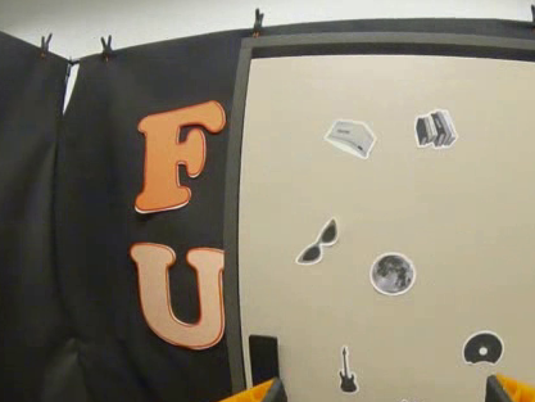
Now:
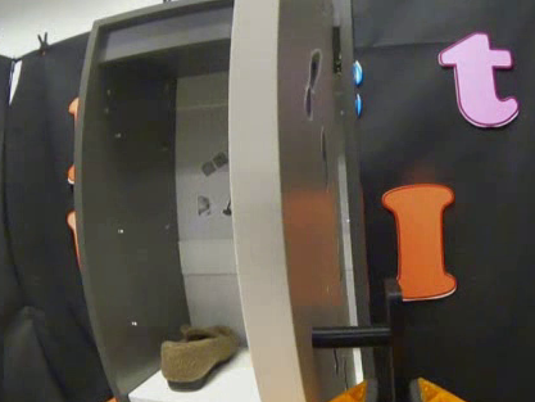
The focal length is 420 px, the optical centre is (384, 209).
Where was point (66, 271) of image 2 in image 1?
[128, 299]
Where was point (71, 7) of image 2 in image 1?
[132, 11]
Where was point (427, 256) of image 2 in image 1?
hidden
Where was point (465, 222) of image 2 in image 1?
out of view
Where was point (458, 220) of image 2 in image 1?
out of view
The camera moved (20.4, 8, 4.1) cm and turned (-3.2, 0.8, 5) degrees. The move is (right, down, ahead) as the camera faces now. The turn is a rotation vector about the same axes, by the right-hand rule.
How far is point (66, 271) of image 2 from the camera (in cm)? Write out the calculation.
Match in image 1: (128, 299)
Lens distortion: too large to triangulate
Depth ≈ 86.8 cm
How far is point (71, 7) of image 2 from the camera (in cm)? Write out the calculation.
Match in image 1: (132, 11)
Lens distortion: too large to triangulate
Depth ≈ 106.6 cm
